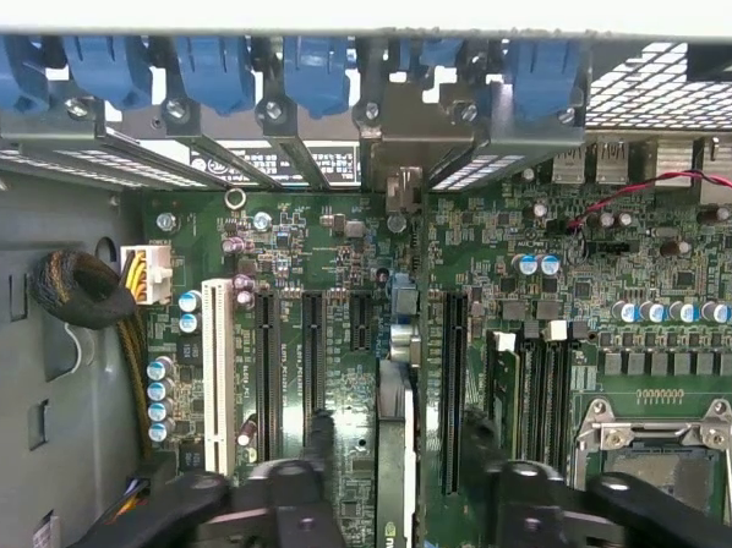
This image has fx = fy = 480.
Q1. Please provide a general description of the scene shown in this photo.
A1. The photo shows the inside of an open computer case, with green circuitry carrying expansion slots, capacitors and a processor socket. Blue clips line the top edge, and a bundle of cables runs to a white connector on the left. Dark gripper fingers reach in from the bottom of the view.

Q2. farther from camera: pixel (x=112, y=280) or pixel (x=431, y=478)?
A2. Pixel (x=431, y=478) sits farther back.

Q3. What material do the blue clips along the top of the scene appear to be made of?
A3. They appear to be made of plastic.

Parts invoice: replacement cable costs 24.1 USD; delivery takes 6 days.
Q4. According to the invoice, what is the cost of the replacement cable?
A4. The replacement cable costs 24.1 USD.

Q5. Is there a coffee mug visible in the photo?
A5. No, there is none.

